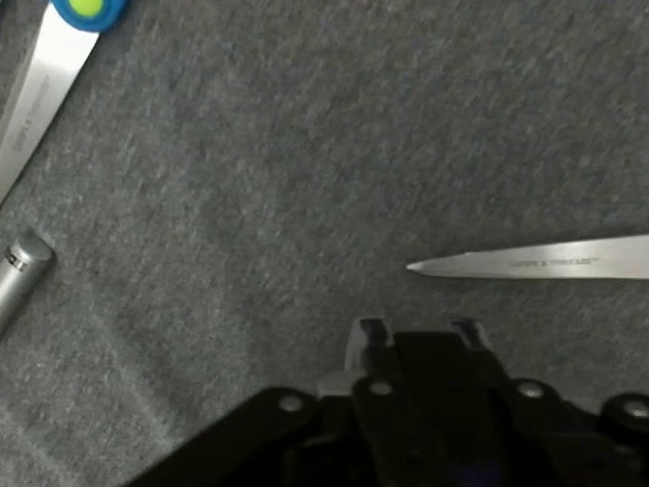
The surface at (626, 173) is 0cm above the table.
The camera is 22cm above the table.
